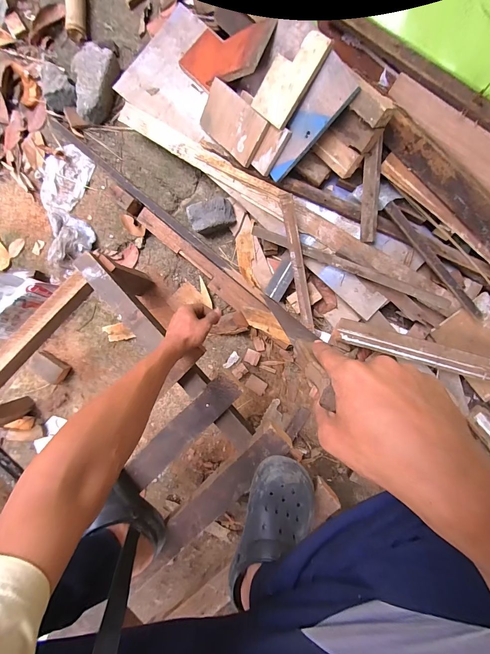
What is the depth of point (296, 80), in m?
0.63
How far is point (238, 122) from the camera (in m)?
0.73
